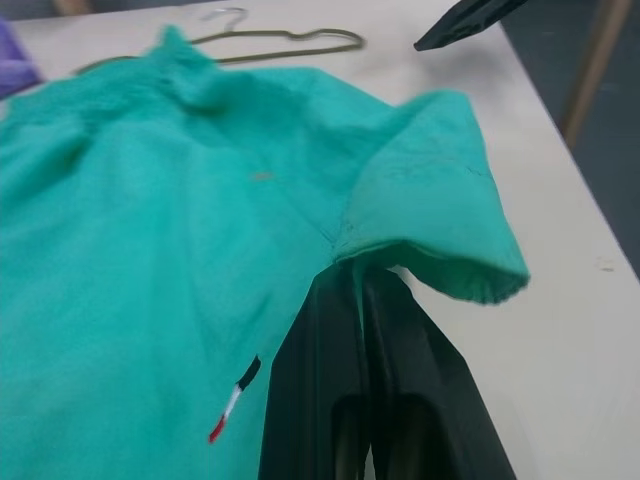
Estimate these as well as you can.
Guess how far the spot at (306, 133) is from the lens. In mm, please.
It's about 217 millimeters away.
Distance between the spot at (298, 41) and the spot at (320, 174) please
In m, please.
Estimated: 0.266 meters.
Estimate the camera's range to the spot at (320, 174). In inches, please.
The camera is 7.9 inches from the spot at (320, 174).
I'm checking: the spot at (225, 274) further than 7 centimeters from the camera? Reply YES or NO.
YES
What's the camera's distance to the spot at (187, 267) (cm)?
The spot at (187, 267) sits about 17.1 centimeters away.
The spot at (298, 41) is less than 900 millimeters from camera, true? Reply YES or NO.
YES
